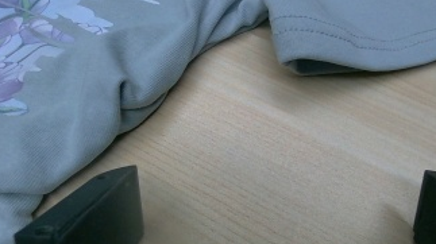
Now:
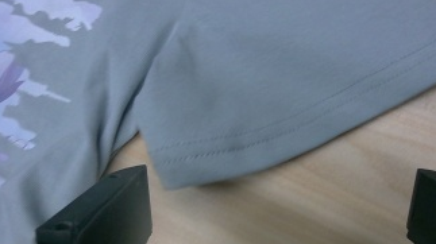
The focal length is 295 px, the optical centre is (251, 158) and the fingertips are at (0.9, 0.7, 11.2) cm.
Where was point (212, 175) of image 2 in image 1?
[336, 55]
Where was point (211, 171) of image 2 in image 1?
[335, 50]
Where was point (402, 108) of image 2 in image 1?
out of view
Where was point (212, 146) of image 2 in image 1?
[336, 31]
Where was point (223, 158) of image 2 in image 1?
[345, 45]
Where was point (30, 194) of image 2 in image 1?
[115, 51]
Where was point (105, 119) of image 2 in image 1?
[207, 11]
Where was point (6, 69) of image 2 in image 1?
out of view
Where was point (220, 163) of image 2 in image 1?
[343, 48]
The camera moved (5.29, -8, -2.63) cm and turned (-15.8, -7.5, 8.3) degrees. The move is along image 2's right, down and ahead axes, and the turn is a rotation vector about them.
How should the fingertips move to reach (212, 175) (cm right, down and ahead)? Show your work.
Match in image 1: (336, 55)
Lens distortion: small
With the camera's turn undone = (336, 55) rotated by (15.8, 7.5, -8.3) degrees = (372, -75)
Disparity in y = -75 − 175 = -250 px
Pixels from centre = -75 − 158 = -233 px
Depth = (focal length × move down − pixels from centre × move ahead) / disparity = (295 × (-8) − (-233) × (-2.63)) / (-250) = (-2360 − 612.79) / (-250) = -2972.79 / (-250) = 11.9 cm
Right of the camera = (x − centre x) × depth / focal length = (212 − 251) × 11.9 / 295 = -1.6 cm
Down from the camera = (y − centre y) × depth / focal length = (175 − 158) × 11.9 / 295 = 0.7 cm
Offset = (right, down, depth) − fingertips = (-1.6, 0.7, 11.9) − (0.9, 0.7, 11.2) = (-2.5, 0.0, 0.7) cm
Between the fingers? maybe
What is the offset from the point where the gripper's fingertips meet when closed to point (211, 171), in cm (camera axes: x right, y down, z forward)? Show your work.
Match in image 1: (335, 50)
Lens distortion: small
With the camera's turn undone = (335, 50) rotated by (15.8, 7.5, -8.3) degrees = (370, -82)
Disparity in y = -82 − 171 = -253 px
Pixels from centre = -82 − 158 = -240 px
Depth = (focal length × move down − pixels from centre × move ahead) / disparity = (295 × (-8) − (-240) × (-2.63)) / (-253) = (-2360 − 631.2) / (-253) = -2991.2 / (-253) = 11.8 cm
Right of the camera = (x − centre x) × depth / focal length = (211 − 251) × 11.8 / 295 = -1.6 cm
Down from the camera = (y − centre y) × depth / focal length = (171 − 158) × 11.8 / 295 = 0.5 cm
Offset = (right, down, depth) − fingertips = (-1.6, 0.5, 11.8) − (0.9, 0.7, 11.2) = (-2.5, -0.2, 0.6) cm
Between the fingers? maybe
